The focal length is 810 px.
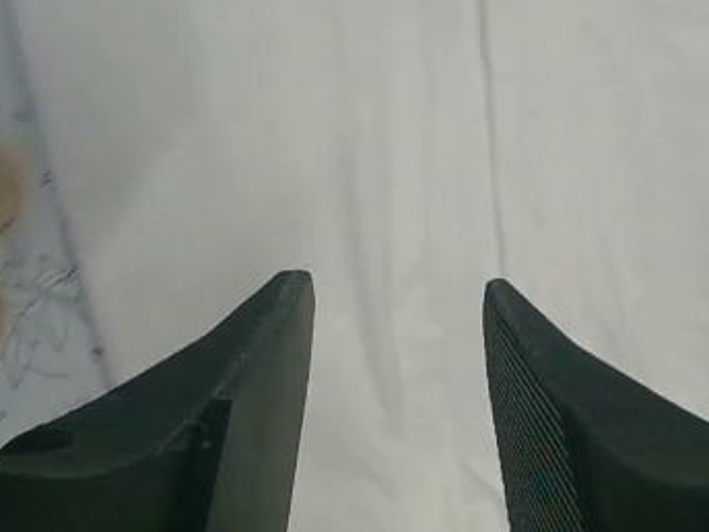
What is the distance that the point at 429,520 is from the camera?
342 millimetres

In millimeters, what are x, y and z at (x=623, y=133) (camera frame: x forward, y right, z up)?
(296, 101, 50)

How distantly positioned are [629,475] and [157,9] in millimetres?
198

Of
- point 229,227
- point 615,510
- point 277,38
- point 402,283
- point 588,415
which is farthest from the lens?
point 402,283

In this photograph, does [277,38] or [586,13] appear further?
[586,13]

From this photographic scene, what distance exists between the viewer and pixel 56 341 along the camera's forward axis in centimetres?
25.4

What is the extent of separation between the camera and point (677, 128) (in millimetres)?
304

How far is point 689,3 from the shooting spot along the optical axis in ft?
0.93

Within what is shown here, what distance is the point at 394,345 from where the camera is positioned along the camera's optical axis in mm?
299

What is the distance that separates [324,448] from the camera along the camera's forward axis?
1.007 feet

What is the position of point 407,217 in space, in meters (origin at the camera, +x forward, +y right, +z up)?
(0.279, 0.018, 0.017)

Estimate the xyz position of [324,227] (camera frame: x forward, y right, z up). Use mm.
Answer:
(270, -10, 13)

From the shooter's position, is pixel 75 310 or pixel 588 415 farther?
pixel 75 310

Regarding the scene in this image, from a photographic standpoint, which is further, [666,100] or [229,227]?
[666,100]

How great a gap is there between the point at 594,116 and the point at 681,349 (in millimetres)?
127

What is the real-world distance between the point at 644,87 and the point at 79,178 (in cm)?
19.9

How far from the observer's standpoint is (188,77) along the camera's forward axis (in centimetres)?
23.3

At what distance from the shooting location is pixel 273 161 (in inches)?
9.97

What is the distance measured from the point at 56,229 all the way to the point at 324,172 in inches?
3.24

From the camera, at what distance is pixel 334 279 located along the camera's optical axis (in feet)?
0.92

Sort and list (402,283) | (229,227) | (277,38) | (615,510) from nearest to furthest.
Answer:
(615,510) < (277,38) < (229,227) < (402,283)

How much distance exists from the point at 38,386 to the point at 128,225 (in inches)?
2.31

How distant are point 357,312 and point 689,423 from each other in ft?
0.68
